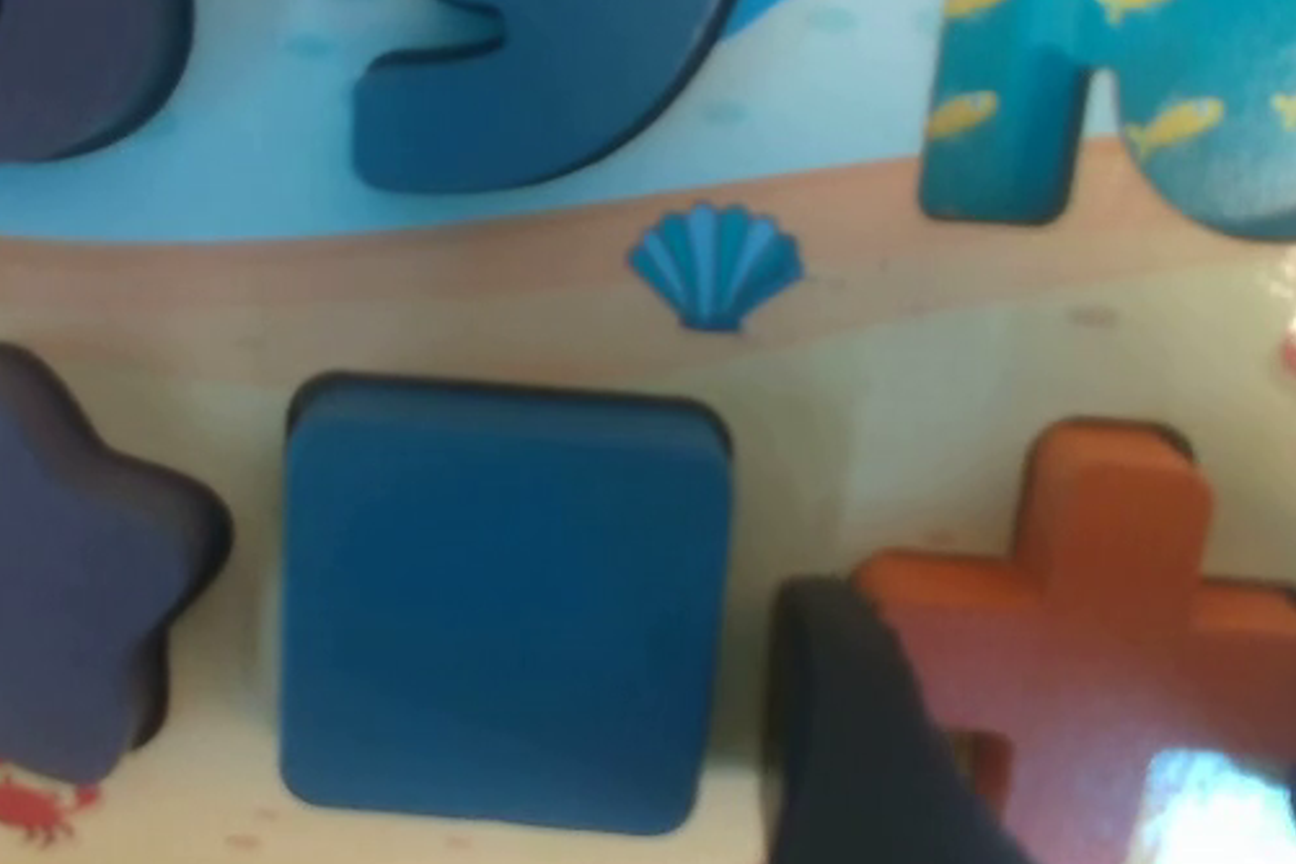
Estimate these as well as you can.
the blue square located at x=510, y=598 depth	4.6 inches.
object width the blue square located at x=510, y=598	1.3 inches.
